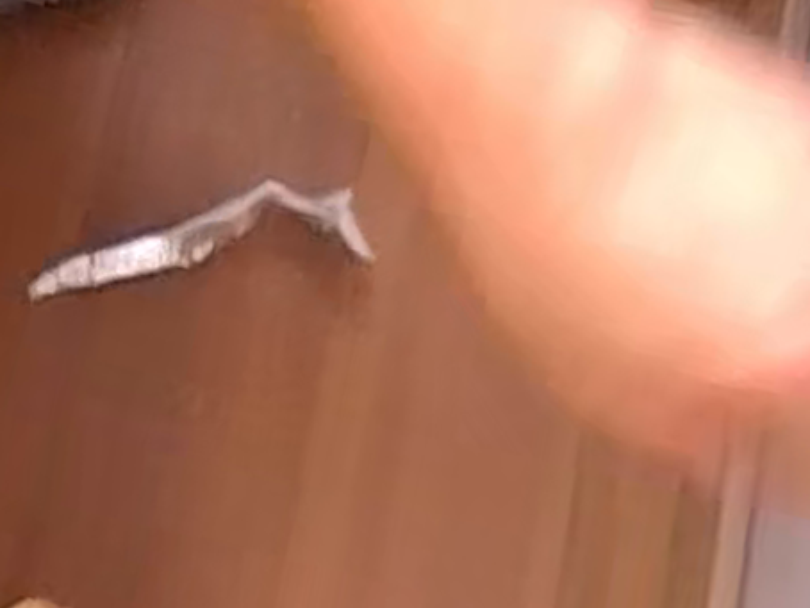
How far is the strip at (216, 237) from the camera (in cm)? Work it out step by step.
Opposite edges: (28, 287), (373, 250)
Real span: about 15.8 cm
Apparent span = sqrt((373 - 28)^2 + (287 - 250)^2) = 347 px
Focal length: about 1420 px
Distance from the camera = focal length * real span / apparent span = 1420 * 15.8 / 347 = 64.7 cm
